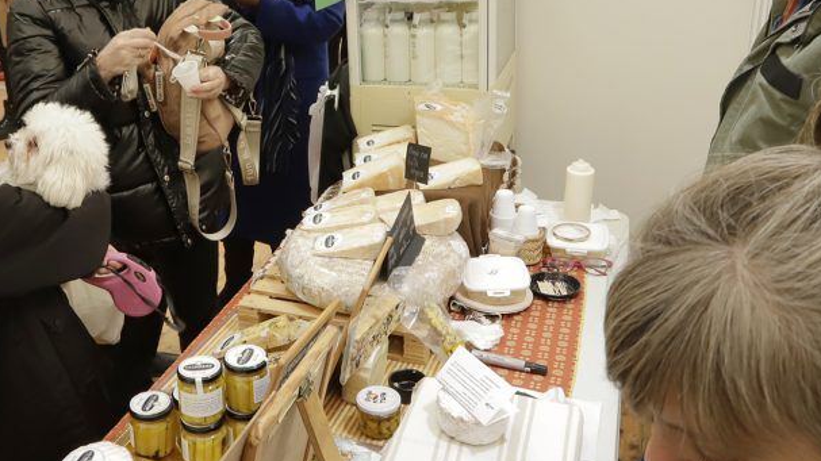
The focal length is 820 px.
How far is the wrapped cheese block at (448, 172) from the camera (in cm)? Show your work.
Opposite edges: (421, 187), (482, 178)
Physical size ≈ 16.2 cm
Size in the image = sqrt((482 - 421)^2 + (187 - 178)^2) = 62 px
Depth = focal length * physical size / size in the image = 820 * 16.2 / 62 = 214.3 cm
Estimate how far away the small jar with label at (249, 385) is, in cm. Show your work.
Opposite edges: (244, 343), (249, 418)
Physical size ≈ 11.7 cm
Size in the image = sqrt((249 - 244)^2 + (418 - 343)^2) = 75 px
Depth = focal length * physical size / size in the image = 820 * 11.7 / 75 = 127.9 cm
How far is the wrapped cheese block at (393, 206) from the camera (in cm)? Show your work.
Opposite edges: (376, 212), (424, 197)
Physical size ≈ 12.0 cm
Size in the image = sqrt((424 - 376)^2 + (212 - 197)^2) = 50 px
Depth = focal length * physical size / size in the image = 820 * 12.0 / 50 = 196.8 cm
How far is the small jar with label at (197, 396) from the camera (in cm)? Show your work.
Opposite edges: (200, 355), (200, 429)
Physical size ≈ 11.3 cm
Size in the image = 429 - 355 = 74 px
Depth = focal length * physical size / size in the image = 820 * 11.3 / 74 = 125.2 cm
